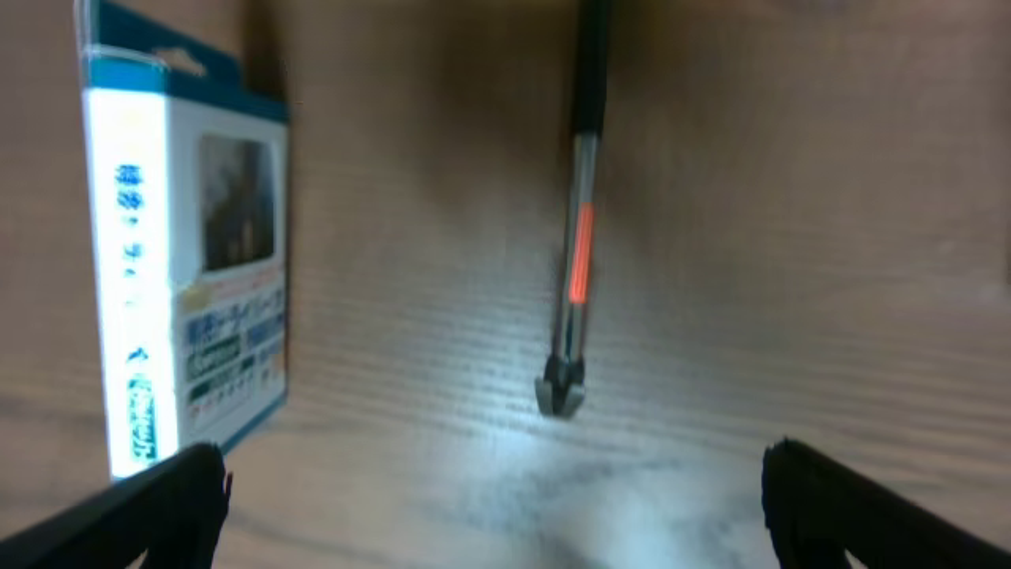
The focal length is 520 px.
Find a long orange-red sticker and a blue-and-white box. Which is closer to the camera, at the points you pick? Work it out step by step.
Long orange-red sticker: pixel (585, 229), depth ≈ 18.3 cm
Blue-and-white box: pixel (187, 136), depth ≈ 14.9 cm
Depths: 14.9 < 18.3
Answer: blue-and-white box
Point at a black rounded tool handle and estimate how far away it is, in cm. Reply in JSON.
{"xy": [597, 32], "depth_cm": 18.8}
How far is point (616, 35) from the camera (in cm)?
19.3
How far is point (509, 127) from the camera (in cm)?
20.2
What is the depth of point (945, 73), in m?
0.184
